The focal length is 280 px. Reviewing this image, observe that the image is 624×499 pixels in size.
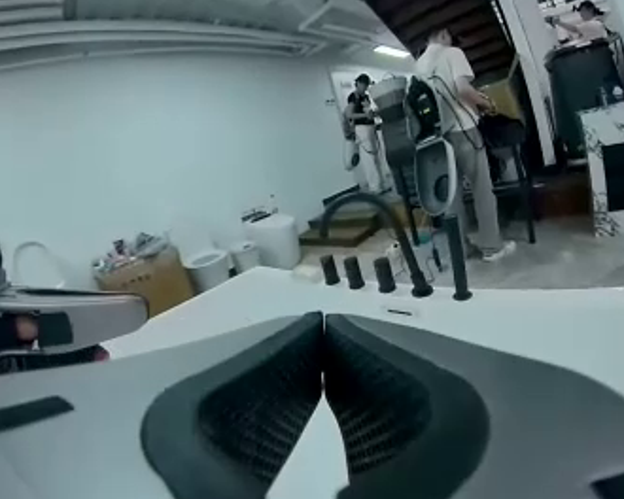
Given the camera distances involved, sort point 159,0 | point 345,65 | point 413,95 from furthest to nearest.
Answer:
point 345,65 → point 159,0 → point 413,95

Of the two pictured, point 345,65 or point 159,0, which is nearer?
point 159,0

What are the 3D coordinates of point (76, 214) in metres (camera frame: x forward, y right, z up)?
(2.409, -2.341, 0.209)

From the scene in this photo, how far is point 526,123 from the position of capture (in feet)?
7.571

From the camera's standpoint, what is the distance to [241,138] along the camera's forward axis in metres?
3.570

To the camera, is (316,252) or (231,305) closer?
(231,305)

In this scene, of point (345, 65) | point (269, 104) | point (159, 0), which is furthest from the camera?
point (345, 65)

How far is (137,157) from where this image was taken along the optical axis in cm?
273.8

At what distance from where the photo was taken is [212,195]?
3376 mm

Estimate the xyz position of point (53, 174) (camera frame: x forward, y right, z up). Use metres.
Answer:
(2.213, -2.559, 0.562)

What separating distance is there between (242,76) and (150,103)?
141.3 centimetres

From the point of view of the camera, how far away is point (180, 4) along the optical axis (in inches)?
93.52

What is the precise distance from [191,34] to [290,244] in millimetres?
2745

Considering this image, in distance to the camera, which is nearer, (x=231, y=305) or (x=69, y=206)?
(x=231, y=305)

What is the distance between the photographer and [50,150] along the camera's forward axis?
7.049 ft

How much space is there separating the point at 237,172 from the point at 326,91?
2476 mm

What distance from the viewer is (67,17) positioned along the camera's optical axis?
185.8 cm

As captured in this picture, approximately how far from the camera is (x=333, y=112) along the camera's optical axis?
4.778 m

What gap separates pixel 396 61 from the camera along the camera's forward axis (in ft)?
16.920

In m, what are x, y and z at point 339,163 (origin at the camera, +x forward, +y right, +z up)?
(4.922, 0.494, 1.517)

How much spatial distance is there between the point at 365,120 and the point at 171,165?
2.719 meters

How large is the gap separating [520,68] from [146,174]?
4.112 m

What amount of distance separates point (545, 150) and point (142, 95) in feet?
14.418
